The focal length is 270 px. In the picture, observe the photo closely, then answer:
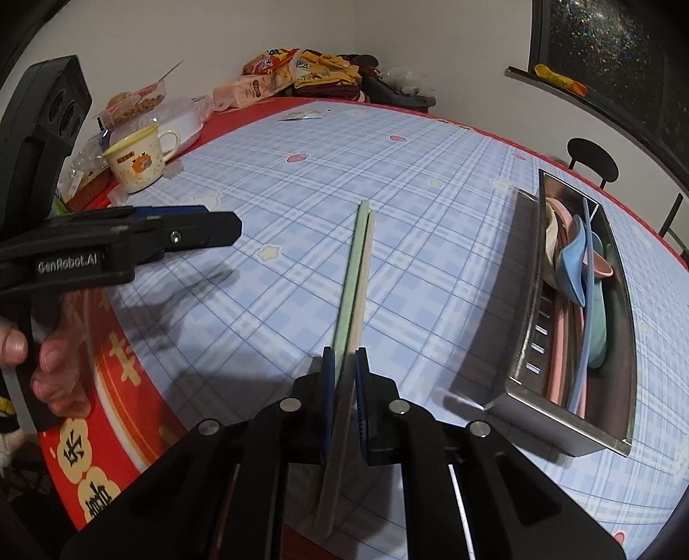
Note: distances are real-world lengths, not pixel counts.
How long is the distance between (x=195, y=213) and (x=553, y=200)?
324mm

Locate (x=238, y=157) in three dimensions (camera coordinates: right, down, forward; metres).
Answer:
(-0.150, -0.186, 0.326)

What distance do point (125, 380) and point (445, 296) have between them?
223 millimetres

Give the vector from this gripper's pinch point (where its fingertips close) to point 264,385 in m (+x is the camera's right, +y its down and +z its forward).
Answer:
(-0.043, 0.016, 0.000)

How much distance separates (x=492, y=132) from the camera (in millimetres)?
915

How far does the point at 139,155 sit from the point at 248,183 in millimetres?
194

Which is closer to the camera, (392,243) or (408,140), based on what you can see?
(392,243)

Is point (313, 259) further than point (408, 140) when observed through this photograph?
No

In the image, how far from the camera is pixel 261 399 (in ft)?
0.406

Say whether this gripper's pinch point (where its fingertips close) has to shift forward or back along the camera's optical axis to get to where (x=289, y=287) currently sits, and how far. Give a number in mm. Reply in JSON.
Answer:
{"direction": "forward", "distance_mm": 42}

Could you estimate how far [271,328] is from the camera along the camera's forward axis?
152 millimetres

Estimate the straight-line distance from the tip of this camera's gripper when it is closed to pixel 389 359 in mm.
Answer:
26

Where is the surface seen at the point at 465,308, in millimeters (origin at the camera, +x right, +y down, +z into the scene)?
(79, 14, 157)

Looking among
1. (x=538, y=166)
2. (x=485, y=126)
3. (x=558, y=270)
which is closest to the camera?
(x=558, y=270)

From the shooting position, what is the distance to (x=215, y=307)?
0.162 m

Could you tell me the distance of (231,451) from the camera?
62 millimetres

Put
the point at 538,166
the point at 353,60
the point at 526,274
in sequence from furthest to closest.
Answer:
the point at 353,60 > the point at 538,166 > the point at 526,274

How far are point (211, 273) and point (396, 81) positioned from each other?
105.6 centimetres

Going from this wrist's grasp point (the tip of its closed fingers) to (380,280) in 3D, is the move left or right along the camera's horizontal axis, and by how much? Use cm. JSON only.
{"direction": "right", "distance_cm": 2.4}

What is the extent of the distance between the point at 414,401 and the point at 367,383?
4.6 cm

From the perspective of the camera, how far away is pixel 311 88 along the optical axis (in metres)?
0.668

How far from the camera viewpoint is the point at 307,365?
0.137 meters

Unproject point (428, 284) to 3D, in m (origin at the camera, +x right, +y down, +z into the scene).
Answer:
(0.057, -0.001, 0.170)

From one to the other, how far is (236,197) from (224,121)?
43.5 cm

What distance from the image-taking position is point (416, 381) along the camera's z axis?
0.424 ft

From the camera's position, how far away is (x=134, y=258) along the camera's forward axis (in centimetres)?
7.3

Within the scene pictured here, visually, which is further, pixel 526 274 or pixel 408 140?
pixel 408 140
